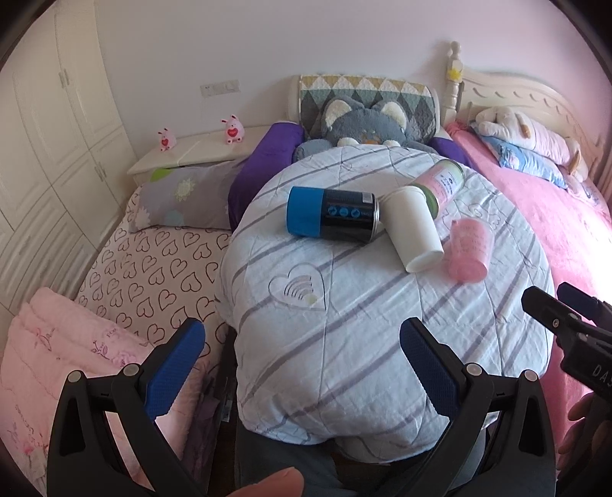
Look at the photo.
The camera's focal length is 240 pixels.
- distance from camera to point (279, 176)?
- 0.430 m
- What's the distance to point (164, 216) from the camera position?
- 0.979 m
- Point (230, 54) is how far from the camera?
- 0.917 m
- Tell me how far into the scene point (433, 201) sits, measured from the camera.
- 0.282 m
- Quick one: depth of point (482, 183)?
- 0.385 m
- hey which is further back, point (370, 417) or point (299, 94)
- Point (299, 94)
